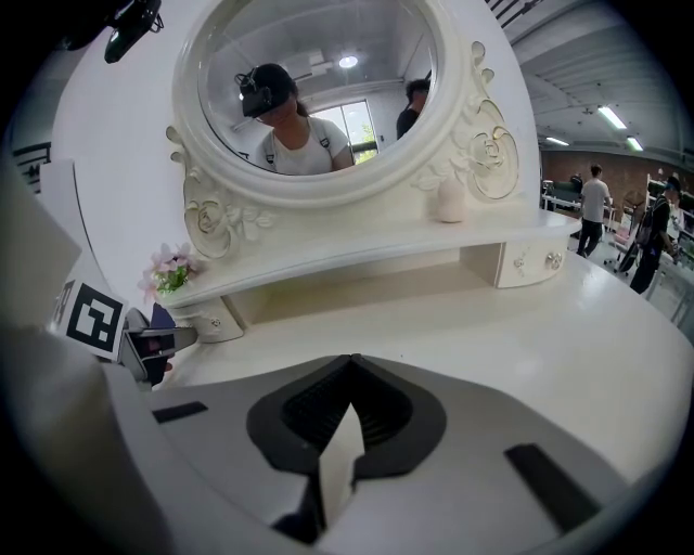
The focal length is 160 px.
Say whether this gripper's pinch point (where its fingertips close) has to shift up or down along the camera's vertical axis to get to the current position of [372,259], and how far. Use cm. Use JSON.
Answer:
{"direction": "up", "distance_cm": 7.0}

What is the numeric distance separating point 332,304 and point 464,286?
200mm

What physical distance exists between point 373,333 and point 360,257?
89mm

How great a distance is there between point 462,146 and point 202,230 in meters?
0.478

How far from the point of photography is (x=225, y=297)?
20.9cm

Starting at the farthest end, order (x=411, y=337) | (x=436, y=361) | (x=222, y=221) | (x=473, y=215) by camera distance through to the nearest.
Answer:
(x=222, y=221) → (x=473, y=215) → (x=411, y=337) → (x=436, y=361)

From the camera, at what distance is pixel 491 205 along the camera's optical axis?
223 mm

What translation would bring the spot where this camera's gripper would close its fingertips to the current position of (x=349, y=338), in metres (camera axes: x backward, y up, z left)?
(-0.077, -0.020, -0.008)

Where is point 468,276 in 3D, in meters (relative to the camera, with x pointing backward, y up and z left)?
(-0.226, -0.001, -0.189)

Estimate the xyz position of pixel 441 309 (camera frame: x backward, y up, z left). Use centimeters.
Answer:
(-18.7, -4.2, -11.6)

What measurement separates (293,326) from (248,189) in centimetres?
22.7

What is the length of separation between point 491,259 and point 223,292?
0.355m

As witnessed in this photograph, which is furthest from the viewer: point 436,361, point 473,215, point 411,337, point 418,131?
point 473,215

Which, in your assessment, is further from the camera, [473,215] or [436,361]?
[473,215]

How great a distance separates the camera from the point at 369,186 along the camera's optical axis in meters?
0.221

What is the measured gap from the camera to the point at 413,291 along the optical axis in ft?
0.761

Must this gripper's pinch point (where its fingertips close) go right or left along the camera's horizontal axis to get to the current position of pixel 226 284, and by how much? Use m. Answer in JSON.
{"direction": "left", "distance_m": 0.147}

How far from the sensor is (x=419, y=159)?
20.1 cm

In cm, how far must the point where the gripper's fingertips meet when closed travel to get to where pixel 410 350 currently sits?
8.5

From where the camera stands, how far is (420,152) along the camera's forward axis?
19.5 cm

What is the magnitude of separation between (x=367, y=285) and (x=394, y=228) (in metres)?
0.102

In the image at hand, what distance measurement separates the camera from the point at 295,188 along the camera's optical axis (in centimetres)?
22.1

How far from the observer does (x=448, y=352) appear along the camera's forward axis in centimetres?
13.7

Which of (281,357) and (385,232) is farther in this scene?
(385,232)

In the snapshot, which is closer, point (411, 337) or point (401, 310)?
point (411, 337)

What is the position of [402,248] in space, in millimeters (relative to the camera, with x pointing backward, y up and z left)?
(-156, 27, -53)

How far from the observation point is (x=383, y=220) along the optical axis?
0.256 metres
